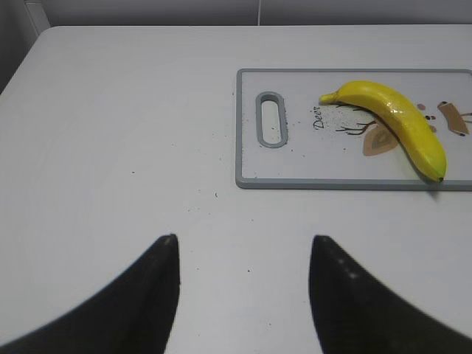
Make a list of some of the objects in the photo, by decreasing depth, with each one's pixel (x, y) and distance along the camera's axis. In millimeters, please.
gray cutting board: [321, 150]; 454 mm
yellow banana: [424, 150]; 414 mm

